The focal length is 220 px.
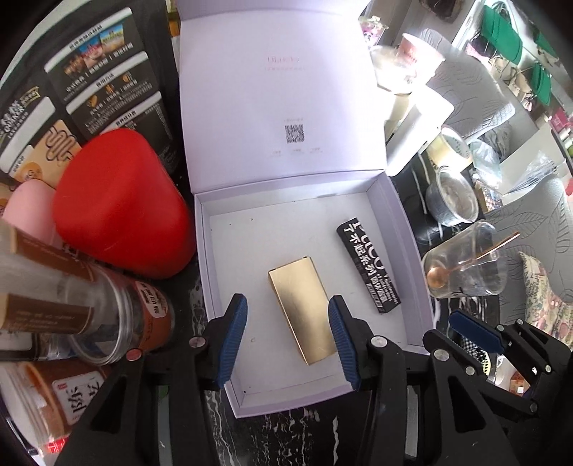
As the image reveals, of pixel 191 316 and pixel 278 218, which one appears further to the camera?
pixel 278 218

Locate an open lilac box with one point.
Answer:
[211,272]

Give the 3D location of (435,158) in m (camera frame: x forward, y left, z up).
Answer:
(0.329, -0.289, 0.163)

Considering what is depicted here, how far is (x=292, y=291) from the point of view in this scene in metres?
0.203

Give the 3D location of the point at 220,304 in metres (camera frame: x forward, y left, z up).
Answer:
(0.225, 0.070, -0.066)

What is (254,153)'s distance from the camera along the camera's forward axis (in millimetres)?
203

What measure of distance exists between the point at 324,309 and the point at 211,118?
21.7 centimetres

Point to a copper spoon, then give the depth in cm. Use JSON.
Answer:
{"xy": [437, 276], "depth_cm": 22.2}

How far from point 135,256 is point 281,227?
16.5 centimetres

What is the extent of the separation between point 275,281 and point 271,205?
0.104 metres

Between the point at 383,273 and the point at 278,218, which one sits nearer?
the point at 383,273

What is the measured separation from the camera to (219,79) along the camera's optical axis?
0.171 meters

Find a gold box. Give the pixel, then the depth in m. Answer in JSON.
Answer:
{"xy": [303, 308], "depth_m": 0.200}

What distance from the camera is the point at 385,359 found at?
6.4 centimetres

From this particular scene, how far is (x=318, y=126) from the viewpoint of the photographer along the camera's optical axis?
20.5cm

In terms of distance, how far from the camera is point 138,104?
5.56 inches

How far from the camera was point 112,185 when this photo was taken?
0.105m

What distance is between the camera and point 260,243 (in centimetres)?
25.4

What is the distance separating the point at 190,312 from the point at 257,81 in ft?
0.856

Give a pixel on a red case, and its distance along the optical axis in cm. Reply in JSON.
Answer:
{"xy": [118, 205], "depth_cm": 10.7}

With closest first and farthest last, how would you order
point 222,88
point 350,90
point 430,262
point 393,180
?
point 222,88
point 350,90
point 430,262
point 393,180
